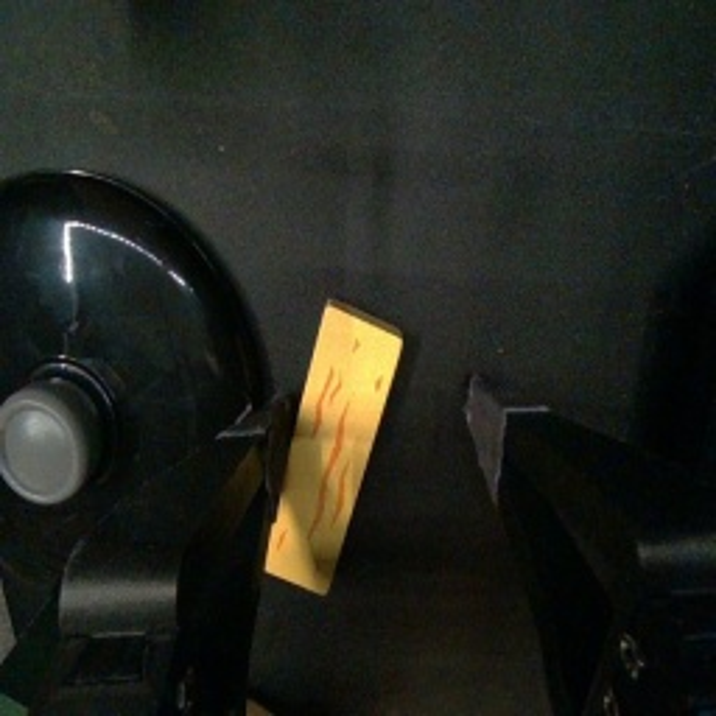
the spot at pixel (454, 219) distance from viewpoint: 14 centimetres
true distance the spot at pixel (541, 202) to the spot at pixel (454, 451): 7 centimetres
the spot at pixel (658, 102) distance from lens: 13 centimetres
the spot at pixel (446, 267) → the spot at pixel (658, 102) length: 7 centimetres
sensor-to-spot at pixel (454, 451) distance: 16 centimetres
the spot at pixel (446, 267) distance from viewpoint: 14 centimetres
